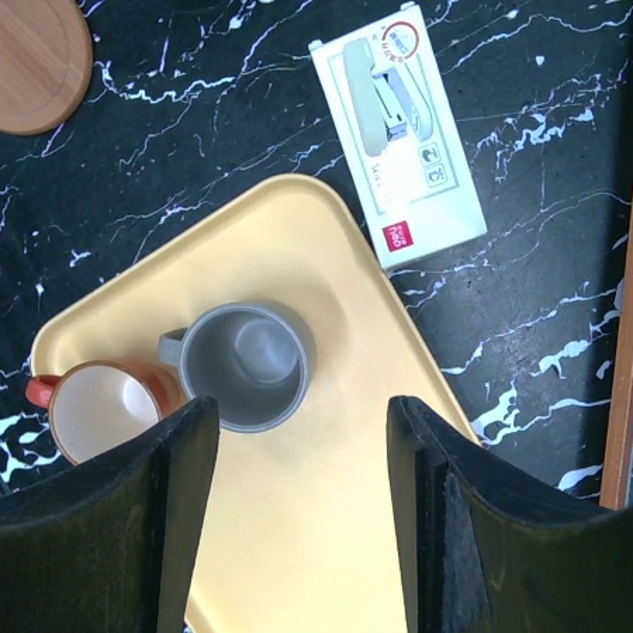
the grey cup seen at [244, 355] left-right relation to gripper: left
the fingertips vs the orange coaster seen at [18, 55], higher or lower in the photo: lower
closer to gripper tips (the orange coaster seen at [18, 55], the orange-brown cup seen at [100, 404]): the orange-brown cup
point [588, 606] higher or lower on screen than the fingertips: lower
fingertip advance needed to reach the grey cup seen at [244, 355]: 11.7 cm
